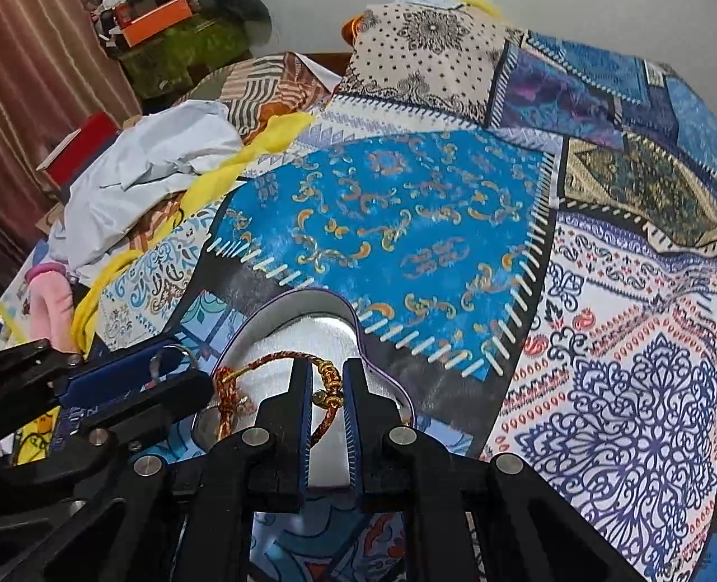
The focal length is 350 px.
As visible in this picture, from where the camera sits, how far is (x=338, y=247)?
0.723ft

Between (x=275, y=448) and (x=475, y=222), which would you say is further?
(x=475, y=222)

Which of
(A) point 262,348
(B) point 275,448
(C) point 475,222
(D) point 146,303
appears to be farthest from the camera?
(D) point 146,303

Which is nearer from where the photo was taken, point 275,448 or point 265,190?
point 275,448

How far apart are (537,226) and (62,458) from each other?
0.281 meters

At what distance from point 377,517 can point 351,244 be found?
162 mm

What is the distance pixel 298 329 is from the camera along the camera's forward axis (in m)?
0.179

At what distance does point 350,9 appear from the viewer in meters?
1.068

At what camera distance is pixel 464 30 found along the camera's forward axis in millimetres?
387

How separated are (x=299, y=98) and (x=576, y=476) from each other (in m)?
0.901

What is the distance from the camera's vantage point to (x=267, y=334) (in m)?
0.178

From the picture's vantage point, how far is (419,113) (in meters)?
0.407

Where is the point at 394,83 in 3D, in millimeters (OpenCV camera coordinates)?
(58, -289, 420)

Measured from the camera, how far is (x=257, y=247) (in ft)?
0.715

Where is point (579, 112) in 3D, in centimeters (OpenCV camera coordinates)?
(34.8, -26.7, 39.9)

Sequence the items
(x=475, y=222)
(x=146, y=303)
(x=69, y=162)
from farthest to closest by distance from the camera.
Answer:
(x=69, y=162) → (x=146, y=303) → (x=475, y=222)

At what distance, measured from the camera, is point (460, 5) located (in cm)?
45.6

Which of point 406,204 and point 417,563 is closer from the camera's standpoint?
point 417,563

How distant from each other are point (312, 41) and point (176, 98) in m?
0.666

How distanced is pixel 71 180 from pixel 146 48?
706mm

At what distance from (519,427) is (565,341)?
0.198 ft

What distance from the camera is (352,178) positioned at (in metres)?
0.245

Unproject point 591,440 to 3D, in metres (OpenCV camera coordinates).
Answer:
(0.111, 0.069, 0.123)
